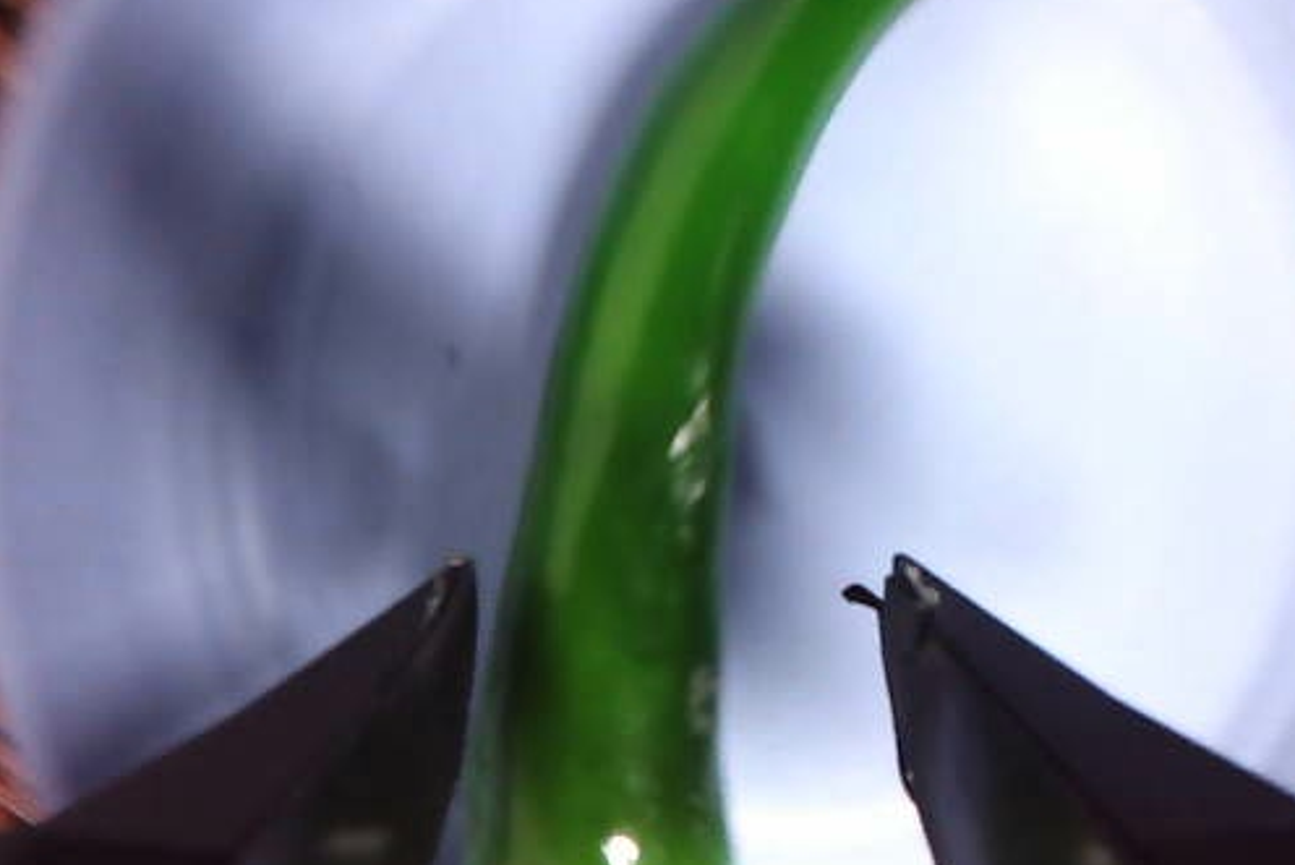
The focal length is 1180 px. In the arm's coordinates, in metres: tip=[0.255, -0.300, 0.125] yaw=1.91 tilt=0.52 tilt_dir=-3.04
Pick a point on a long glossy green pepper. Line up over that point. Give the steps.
Long glossy green pepper: at (596, 861)
Spot straight below the gripper: (671, 595)
Gap right in the picture ≈ -0.009 m
Gap up in the picture ≈ -0.029 m
Picture right, in the arm's axes = (cos(yaw), sin(yaw)) = (cos(1.91), sin(1.91)) = (-0.333, 0.943)
Picture up, in the arm's axes = (-sin(yaw), cos(yaw)) = (-0.943, -0.333)
Move = gap right × picture right + gap up × picture up = -0.009 × (-0.333, 0.943) + (-0.029) × (-0.943, -0.333) = (0.030, 0.001) m
Target = tip + move = (0.255, -0.300) + (0.030, 0.001) = (0.285, -0.299) m
Distance to move = √(0.030² + 0.001²) = 0.030 m
Lined up before the move (within 0.02 m)? 0.030 ≥ 0.02, so no
